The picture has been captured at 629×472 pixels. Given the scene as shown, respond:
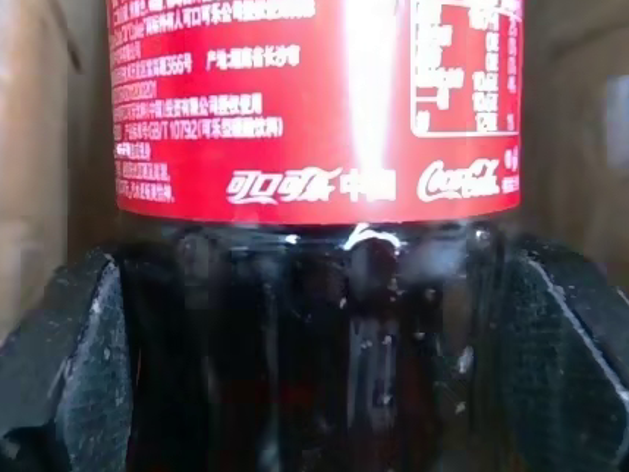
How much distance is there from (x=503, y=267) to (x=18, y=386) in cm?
6.4

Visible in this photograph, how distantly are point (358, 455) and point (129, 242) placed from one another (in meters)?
0.04

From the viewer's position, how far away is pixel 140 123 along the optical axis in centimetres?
7.6

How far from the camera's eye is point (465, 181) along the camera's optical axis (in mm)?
77

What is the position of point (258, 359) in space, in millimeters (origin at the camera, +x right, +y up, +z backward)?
(-7, -16, -74)

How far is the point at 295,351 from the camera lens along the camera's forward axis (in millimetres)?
73

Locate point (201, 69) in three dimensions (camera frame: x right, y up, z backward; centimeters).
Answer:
(-1.4, 2.1, -7.0)

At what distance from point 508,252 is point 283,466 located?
0.04 meters

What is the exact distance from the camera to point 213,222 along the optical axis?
0.07m

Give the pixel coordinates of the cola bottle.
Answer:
(314,90)

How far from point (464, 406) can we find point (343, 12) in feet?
0.18

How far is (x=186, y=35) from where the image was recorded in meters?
0.07

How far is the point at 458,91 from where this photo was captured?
0.245ft

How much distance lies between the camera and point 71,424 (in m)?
0.06

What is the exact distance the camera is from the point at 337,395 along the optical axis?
0.248 feet
